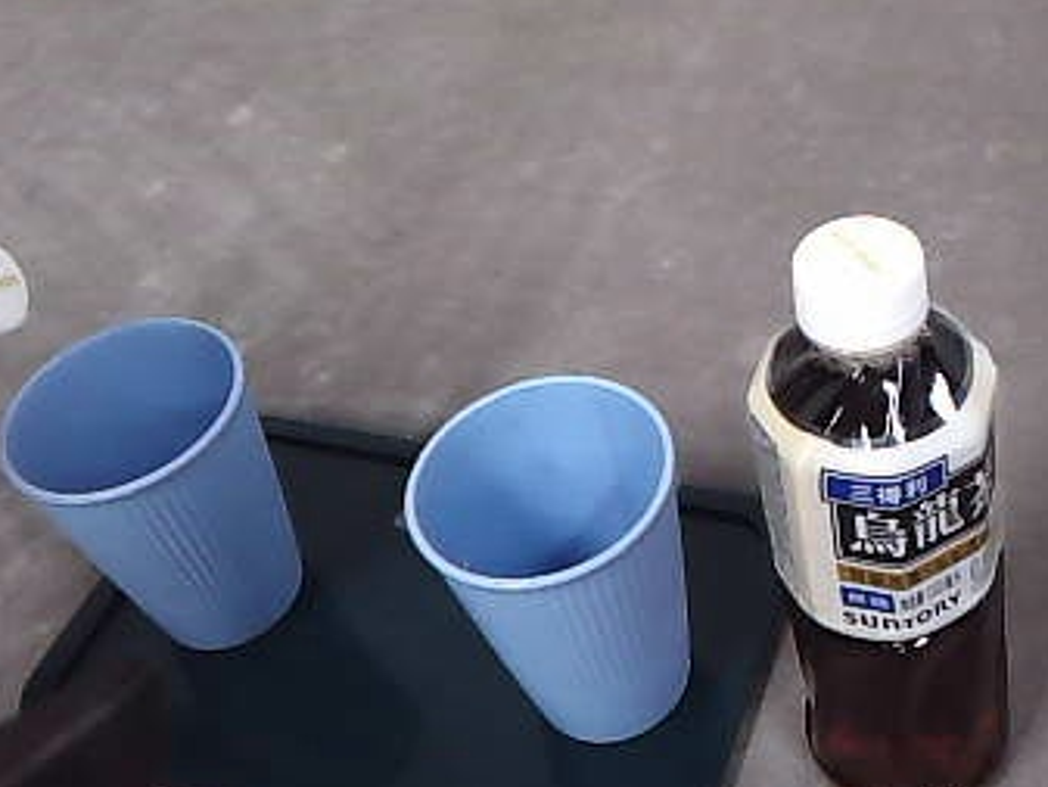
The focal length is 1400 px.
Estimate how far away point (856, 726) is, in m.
0.414
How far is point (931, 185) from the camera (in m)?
0.649
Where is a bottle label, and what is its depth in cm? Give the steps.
Pixel: (884, 533)
Endpoints: (765, 503), (992, 490)
Size in pixels = sqrt((992 - 765)^2 + (503 - 490)^2) = 227 px
Physical size ≈ 5.6 cm
Depth = focal length * physical size / size in pixels = 1400 * 5.6 / 227 = 34.5 cm
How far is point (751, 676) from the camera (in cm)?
48.1
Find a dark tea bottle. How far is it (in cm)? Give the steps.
Pixel: (872, 393)
Endpoints: (769, 520), (989, 509)
Size in pixels = sqrt((989 - 769)^2 + (520 - 509)^2) = 220 px
Physical size ≈ 5.5 cm
Depth = focal length * physical size / size in pixels = 1400 * 5.5 / 220 = 35.0 cm
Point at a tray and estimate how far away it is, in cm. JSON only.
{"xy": [374, 726], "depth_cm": 49.3}
